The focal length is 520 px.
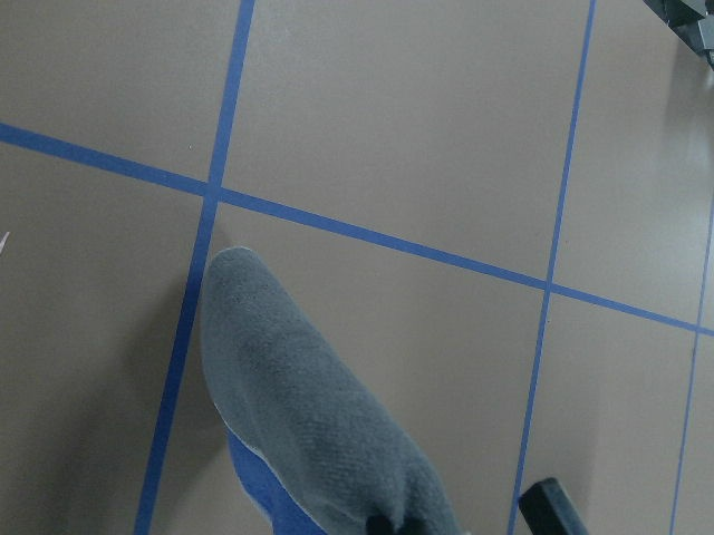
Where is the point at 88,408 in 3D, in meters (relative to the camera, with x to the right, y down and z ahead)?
(-0.166, 0.085, 0.320)

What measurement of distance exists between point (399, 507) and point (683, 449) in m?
0.824

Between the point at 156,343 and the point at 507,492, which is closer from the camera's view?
the point at 156,343

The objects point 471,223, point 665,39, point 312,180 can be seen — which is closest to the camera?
point 312,180

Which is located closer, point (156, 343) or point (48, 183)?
point (48, 183)

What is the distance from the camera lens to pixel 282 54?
0.384 m

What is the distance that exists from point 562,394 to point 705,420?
1.382ft

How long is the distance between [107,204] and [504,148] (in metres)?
0.380

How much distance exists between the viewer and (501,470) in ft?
1.810

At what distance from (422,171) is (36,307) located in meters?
0.317

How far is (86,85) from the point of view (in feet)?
1.022

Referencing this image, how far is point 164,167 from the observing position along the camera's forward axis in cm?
34.0

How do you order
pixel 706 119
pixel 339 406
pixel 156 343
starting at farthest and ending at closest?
pixel 706 119
pixel 156 343
pixel 339 406

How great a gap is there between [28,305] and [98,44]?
0.163m

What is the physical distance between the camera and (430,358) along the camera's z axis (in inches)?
19.08

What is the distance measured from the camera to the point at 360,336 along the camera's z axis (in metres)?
0.438

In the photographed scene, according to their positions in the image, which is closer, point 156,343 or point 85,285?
point 85,285

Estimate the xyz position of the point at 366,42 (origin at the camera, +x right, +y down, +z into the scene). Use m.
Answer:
(0.007, -0.187, 0.427)

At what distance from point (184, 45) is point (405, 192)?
21.0 cm

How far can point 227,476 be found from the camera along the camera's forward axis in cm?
37.5

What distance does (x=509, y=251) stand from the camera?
1.782 feet

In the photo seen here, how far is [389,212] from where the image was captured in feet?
1.475

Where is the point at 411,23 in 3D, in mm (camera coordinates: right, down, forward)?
(47, -215, 453)
